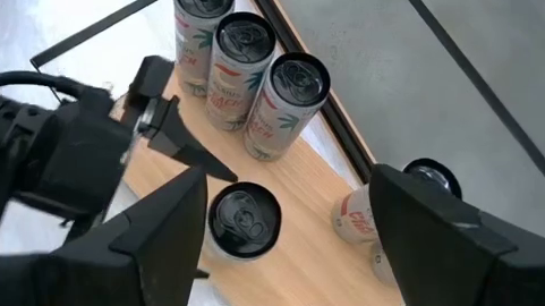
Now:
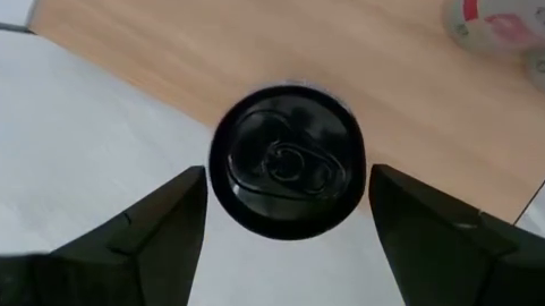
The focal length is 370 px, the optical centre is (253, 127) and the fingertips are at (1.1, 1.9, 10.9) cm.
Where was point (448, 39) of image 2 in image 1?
[331, 228]
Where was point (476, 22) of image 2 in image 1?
[345, 217]
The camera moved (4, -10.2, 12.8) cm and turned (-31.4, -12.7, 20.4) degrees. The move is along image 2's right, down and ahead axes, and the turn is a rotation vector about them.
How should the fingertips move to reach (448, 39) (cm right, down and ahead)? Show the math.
Match in image 1: (331, 228)
Lens distortion: small
Corrected for the turn = (331, 228) rotated by (31.4, 12.7, -20.4) degrees = (422, -31)
Shift in y = -31 − 39 = -70 px
Pixels from centre = -31 − 127 = -158 px
Depth = (focal length × move down − pixels from centre × move ahead) / shift = (370 × (-10.2) − (-158) × 12.8) / (-70) = (-3774 − (-2022.4)) / (-70) = -1751.6 / (-70) = 25.0 cm
Right of the camera ≈ 13.3 cm
Down from the camera ≈ -6.1 cm
From the fingertips = (right, down, depth) − fingertips = (13.3, -6.1, 25.0) − (1.1, 1.9, 10.9) = (12.2, -8.0, 14.1) cm
Would the fingertips close on that exact spot? no
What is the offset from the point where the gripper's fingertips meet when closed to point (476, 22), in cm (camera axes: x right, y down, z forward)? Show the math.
Match in image 1: (345, 217)
Lens distortion: small
Corrected for the turn = (345, 217) rotated by (31.4, 12.7, -20.4) degrees = (437, -50)
Shift in y = -50 − 22 = -72 px
Pixels from centre = -50 − 127 = -177 px
Depth = (focal length × move down − pixels from centre × move ahead) / shift = (370 × (-10.2) − (-177) × 12.8) / (-72) = (-3774 − (-2265.6)) / (-72) = -1508.4 / (-72) = 21.0 cm
Right of the camera ≈ 12.8 cm
Down from the camera ≈ -6.1 cm
From the fingertips = (right, down, depth) − fingertips = (12.8, -6.1, 21.0) − (1.1, 1.9, 10.9) = (11.7, -8.0, 10.1) cm
Would the fingertips close on that exact spot? no
